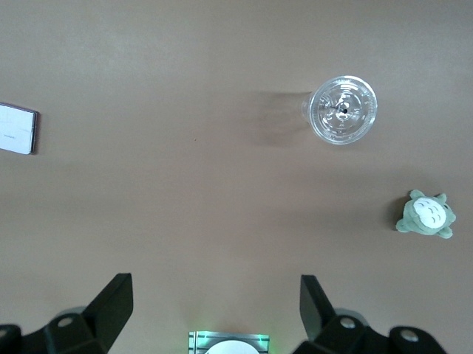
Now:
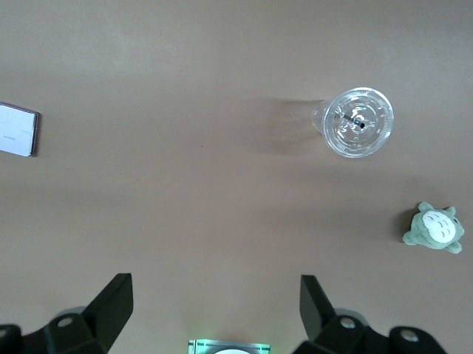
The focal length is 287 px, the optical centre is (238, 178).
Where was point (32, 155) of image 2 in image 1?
[32, 153]
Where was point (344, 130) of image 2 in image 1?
[330, 118]
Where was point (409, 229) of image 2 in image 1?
[402, 217]
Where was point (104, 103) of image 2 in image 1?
[100, 101]
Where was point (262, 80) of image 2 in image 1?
[252, 74]
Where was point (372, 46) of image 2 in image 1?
[357, 37]
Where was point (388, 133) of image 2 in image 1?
[372, 119]
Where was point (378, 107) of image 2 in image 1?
[361, 94]
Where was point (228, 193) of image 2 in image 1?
[222, 185]
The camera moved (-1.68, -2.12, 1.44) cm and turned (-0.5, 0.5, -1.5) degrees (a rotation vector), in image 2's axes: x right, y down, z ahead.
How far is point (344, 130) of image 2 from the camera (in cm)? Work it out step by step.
Same point in image 1: (330, 118)
Lens distortion: small
Without the rotation = (330, 118) rotated by (0.5, -0.5, 1.5) degrees = (329, 118)
Shift in x = 329 - 344 = -15 px
Pixels from centre = 329 - 238 = 91 px
Depth = (focal length × move right - pixels from centre × move ahead) / shift = (287 × (-1.68) - 91 × 1.44) / (-15) = (-482.16 - 131.04) / (-15) = -613.2 / (-15) = 40.9 cm
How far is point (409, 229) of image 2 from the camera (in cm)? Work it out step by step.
Same point in image 1: (402, 217)
Lens distortion: small
Without the rotation = (402, 217) rotated by (0.5, -0.5, 1.5) degrees = (397, 218)
Shift in x = 397 - 409 = -12 px
Pixels from centre = 397 - 238 = 159 px
Depth = (focal length × move right - pixels from centre × move ahead) / shift = (287 × (-1.68) - 159 × 1.44) / (-12) = (-482.16 - 228.96) / (-12) = -711.12 / (-12) = 59.3 cm
